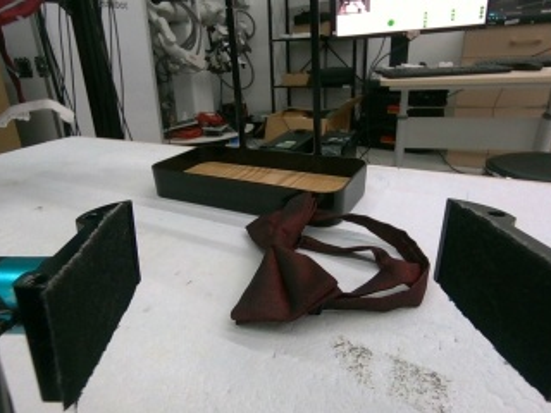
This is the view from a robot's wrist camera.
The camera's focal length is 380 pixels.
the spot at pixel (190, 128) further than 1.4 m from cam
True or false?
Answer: true
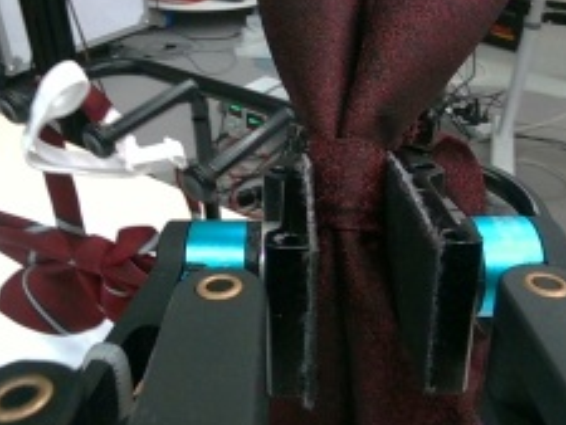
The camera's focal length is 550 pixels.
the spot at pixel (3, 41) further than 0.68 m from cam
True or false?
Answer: true
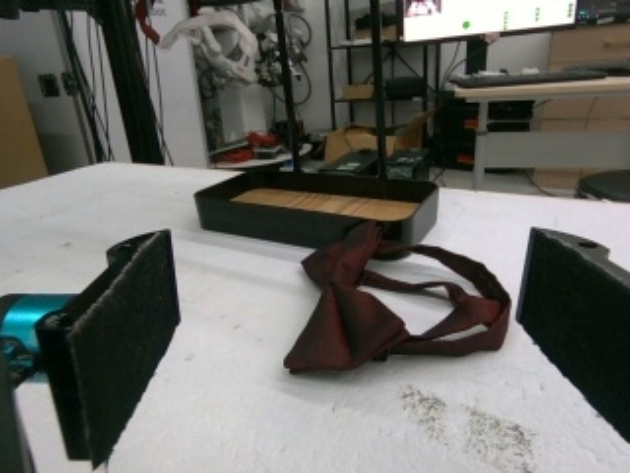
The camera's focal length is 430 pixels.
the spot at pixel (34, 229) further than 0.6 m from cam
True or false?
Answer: false
